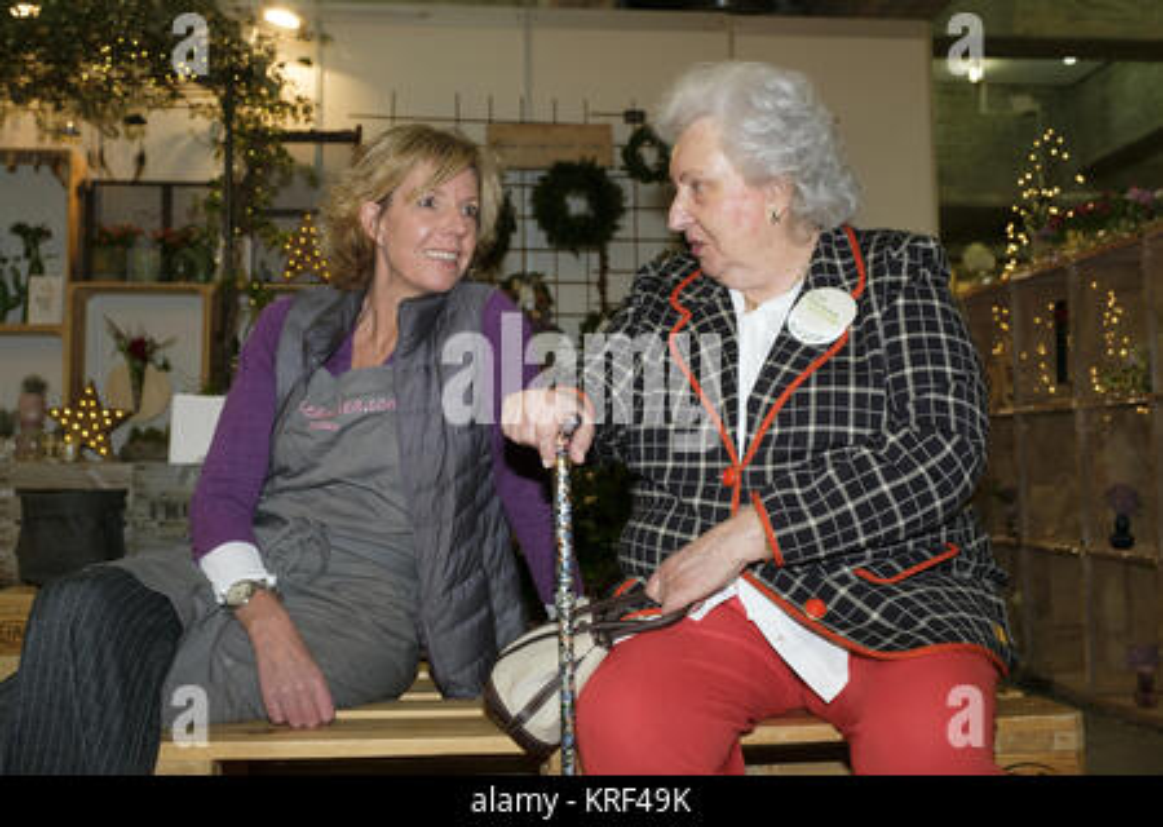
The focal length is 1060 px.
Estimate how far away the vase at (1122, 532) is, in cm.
412.9
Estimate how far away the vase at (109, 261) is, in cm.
520.7
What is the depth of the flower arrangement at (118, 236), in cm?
521.5
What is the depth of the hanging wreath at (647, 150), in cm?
512.9
